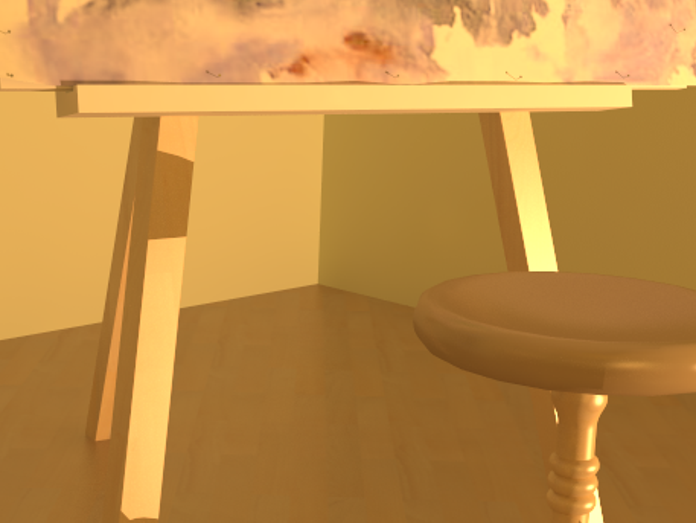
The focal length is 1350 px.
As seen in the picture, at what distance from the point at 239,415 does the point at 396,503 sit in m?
0.55

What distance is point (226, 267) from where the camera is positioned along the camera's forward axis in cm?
374

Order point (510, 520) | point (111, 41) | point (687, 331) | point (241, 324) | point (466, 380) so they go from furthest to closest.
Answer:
1. point (241, 324)
2. point (466, 380)
3. point (510, 520)
4. point (111, 41)
5. point (687, 331)

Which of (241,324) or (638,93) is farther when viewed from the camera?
(241,324)

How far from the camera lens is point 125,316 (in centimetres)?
160

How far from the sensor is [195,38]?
60.7 inches

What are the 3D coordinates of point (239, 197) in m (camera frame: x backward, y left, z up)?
(-3.74, 0.30, 0.18)

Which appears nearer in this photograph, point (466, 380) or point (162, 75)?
point (162, 75)

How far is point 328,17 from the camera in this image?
1.63 m

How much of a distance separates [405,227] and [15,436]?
1492 mm

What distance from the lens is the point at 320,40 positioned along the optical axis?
1627mm

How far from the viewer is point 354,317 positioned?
3614 millimetres

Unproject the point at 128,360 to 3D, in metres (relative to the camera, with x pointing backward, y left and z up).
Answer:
(-1.58, 0.26, -0.12)

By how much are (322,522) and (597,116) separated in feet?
4.84

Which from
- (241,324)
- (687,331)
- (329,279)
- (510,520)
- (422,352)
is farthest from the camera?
(329,279)

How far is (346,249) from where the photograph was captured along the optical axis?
3.92m

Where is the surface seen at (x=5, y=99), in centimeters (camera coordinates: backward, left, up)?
(-315, 80, 38)

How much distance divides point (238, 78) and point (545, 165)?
1947 mm

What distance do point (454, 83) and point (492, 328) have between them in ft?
1.82

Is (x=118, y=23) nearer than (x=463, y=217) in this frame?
Yes

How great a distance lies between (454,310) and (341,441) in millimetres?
1322

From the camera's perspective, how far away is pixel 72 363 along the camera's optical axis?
10.1ft

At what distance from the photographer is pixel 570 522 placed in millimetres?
1395
